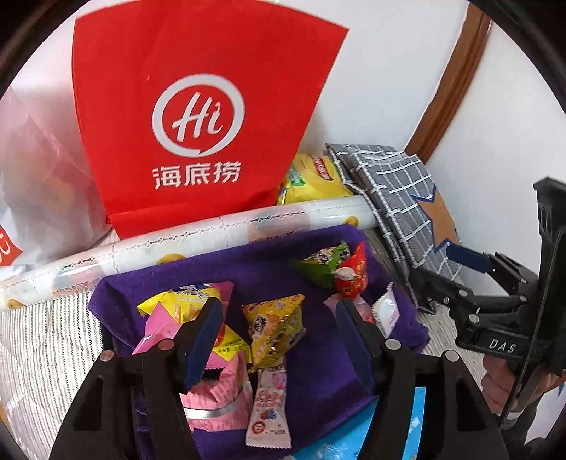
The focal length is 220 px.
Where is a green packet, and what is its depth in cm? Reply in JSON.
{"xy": [319, 267], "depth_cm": 23.6}
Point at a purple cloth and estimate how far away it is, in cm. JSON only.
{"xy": [325, 393], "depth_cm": 18.3}
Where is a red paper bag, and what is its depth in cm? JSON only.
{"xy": [195, 98], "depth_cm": 14.0}
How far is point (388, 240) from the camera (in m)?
0.313
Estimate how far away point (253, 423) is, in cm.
13.7
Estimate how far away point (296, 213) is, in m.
0.264
